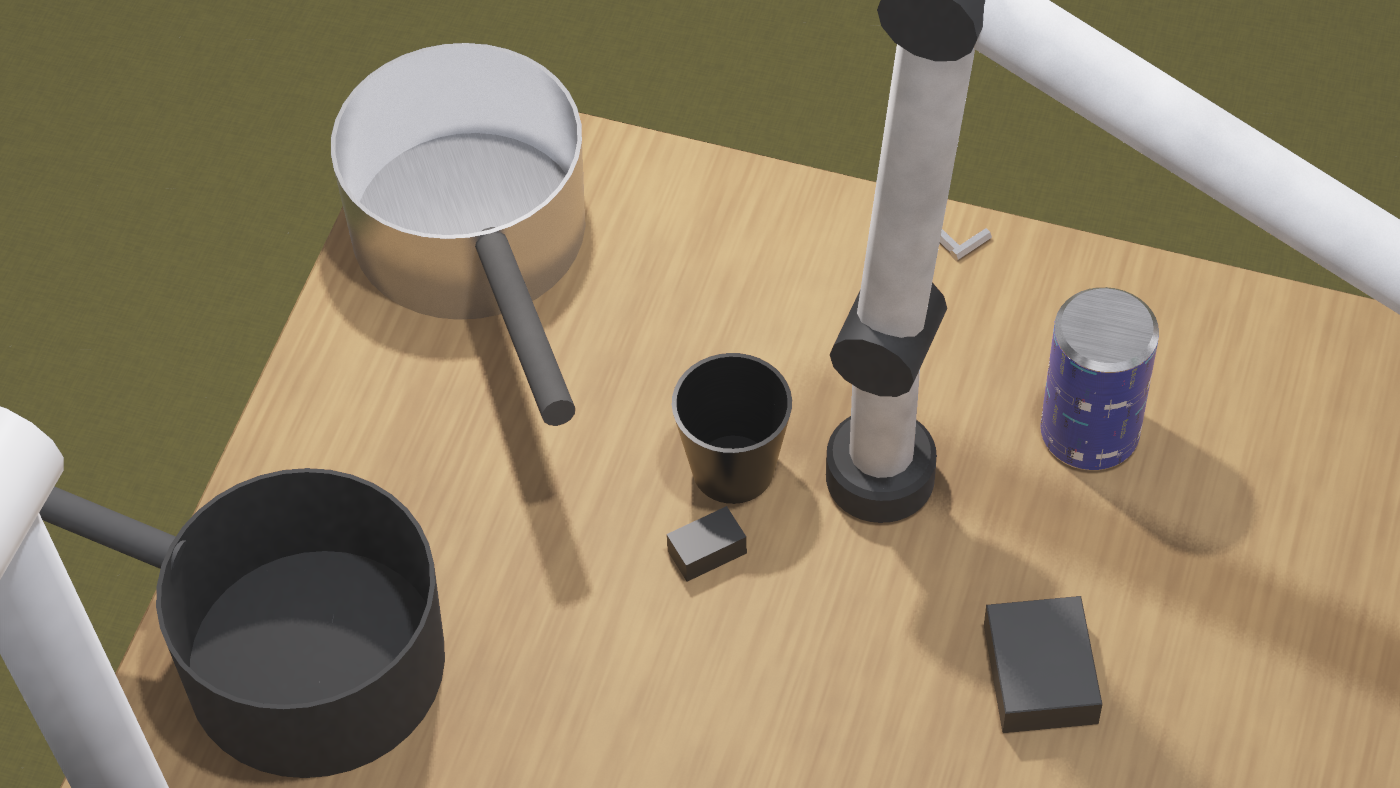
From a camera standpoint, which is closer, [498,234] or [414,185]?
[498,234]

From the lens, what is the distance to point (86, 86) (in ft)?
9.70

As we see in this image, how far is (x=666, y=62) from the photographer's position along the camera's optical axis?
9.712 ft

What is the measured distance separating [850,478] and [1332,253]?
1.522 feet

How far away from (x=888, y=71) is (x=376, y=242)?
1088 mm

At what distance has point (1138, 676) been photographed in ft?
6.04

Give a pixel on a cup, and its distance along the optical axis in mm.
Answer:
(732, 424), 1936 mm

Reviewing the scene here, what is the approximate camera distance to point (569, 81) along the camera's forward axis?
294.8cm

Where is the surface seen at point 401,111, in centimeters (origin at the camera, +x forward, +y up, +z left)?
(205.4, 19.9, 21.0)

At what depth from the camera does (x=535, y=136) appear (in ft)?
6.81

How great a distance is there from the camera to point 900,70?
156.2 cm

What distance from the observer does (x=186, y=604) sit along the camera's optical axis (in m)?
1.84

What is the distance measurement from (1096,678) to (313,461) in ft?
1.76

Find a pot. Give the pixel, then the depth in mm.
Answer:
[291, 615], 1873 mm

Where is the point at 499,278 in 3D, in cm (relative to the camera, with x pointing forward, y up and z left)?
(190.0, 7.5, 13.0)

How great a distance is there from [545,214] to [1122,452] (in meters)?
0.41

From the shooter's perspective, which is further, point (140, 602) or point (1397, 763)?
point (140, 602)

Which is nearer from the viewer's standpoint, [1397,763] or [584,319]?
[1397,763]

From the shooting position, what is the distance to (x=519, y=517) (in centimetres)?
191.6
